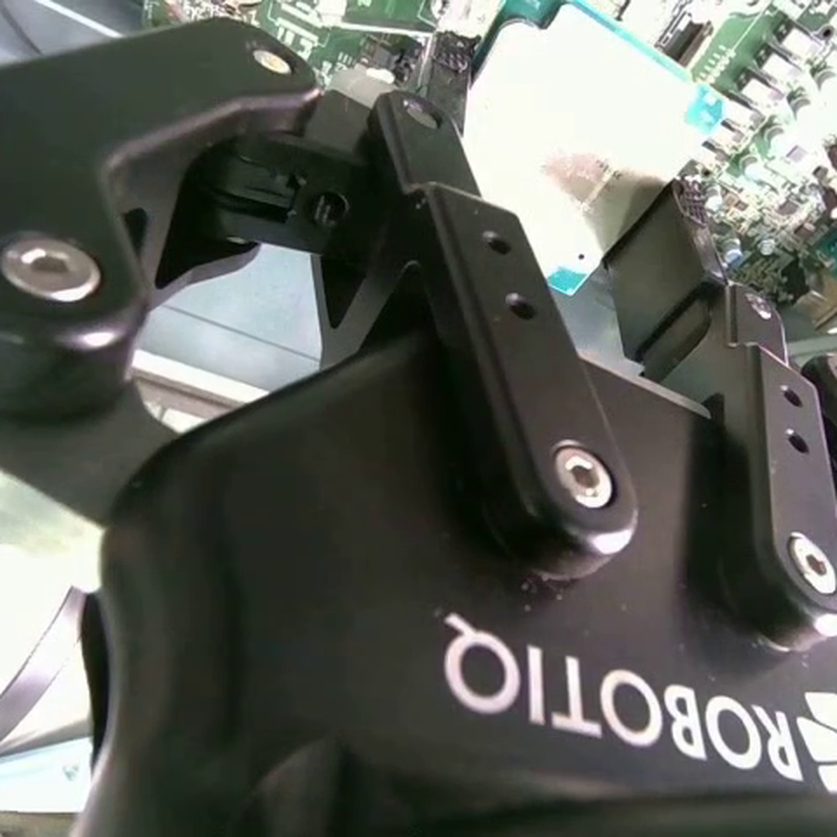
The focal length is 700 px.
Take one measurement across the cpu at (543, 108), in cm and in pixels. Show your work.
Actual size ≈ 5.2 cm
Endpoints: (483, 56), (651, 203)
Size in pixels = √((651 - 483)² + (203 - 56)²) = 223 px
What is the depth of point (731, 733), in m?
0.070
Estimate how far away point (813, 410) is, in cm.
11.0
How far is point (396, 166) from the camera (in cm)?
10.6
